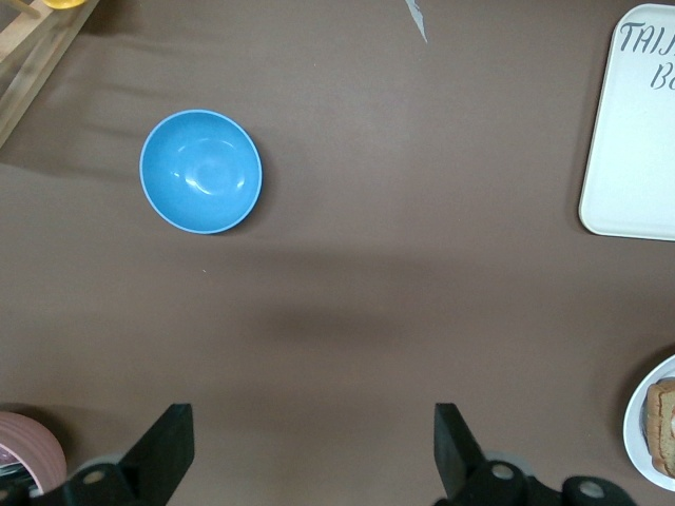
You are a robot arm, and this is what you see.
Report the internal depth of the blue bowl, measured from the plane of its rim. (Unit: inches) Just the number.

1.6

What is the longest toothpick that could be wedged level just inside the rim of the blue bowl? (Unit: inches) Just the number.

4.9

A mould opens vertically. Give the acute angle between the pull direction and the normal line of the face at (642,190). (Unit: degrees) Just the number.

0

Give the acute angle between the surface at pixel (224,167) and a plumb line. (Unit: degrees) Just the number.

83

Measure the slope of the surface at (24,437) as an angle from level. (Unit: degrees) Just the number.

78

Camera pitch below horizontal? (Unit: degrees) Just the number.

79

